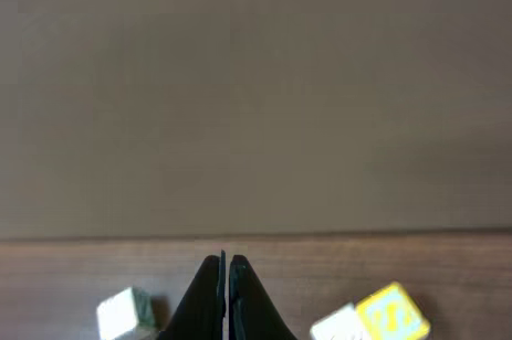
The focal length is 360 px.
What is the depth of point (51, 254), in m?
0.364
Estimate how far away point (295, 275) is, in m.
0.272
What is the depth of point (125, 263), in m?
0.328
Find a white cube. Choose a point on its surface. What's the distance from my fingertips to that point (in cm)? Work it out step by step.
Where the fingertips would meet: at (225, 272), depth ≈ 9.5 cm
White cube: at (125, 314), depth ≈ 26.6 cm
Ahead = object depth - fingertip depth = 26.6 - 9.5 = 17.1 cm
Right of the fingertips ≈ -7.5 cm
Down from the fingertips ≈ 9.5 cm
Straight-line distance = sqrt(ahead^2 + right^2 + down^2) = sqrt(17.1^2 + (-7.5)^2 + 9.5^2) = 21.0 cm
